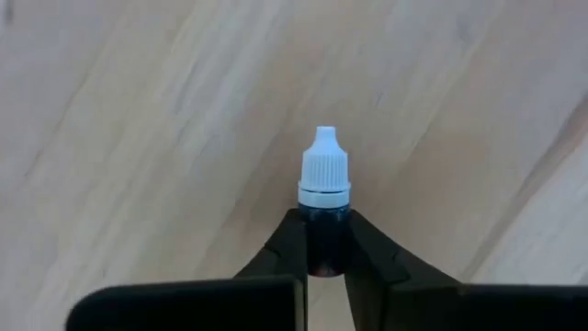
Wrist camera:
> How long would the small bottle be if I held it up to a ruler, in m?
Approximately 0.048 m
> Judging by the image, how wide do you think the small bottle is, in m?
Approximately 0.016 m
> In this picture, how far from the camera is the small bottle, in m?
Approximately 0.093 m
